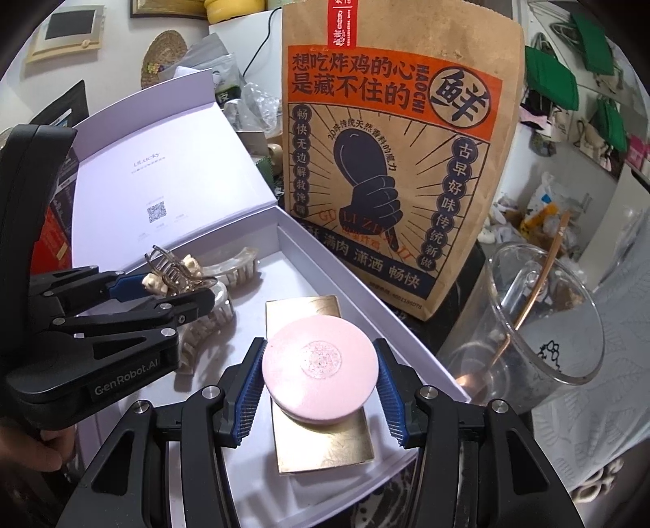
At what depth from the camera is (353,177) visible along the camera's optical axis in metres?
0.163

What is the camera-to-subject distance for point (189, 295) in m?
0.139

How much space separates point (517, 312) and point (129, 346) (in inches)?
8.05

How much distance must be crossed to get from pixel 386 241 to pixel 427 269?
0.037 m

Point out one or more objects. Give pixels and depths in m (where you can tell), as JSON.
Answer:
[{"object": "brown fried-chicken paper bag", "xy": [390, 163], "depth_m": 0.140}, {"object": "round pink compact", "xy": [321, 366], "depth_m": 0.098}, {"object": "glass mug", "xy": [540, 321]}, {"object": "gold box", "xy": [321, 439], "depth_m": 0.096}]

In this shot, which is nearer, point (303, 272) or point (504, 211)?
point (303, 272)

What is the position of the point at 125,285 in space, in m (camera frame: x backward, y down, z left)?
(-0.134, 0.005, 0.133)

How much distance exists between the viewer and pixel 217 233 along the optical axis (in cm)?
20.7

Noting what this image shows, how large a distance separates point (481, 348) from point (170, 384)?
211 mm

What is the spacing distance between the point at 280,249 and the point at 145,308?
0.547 ft

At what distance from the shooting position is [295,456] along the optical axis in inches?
3.55

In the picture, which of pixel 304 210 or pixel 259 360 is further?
pixel 304 210

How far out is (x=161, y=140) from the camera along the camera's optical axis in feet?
0.741

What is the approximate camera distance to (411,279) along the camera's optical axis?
18.3 centimetres

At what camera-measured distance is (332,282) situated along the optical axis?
0.187 meters

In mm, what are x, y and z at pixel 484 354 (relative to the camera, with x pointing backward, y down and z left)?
(-90, 35, -73)

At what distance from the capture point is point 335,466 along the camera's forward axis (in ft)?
0.286

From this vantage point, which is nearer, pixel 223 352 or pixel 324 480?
pixel 324 480
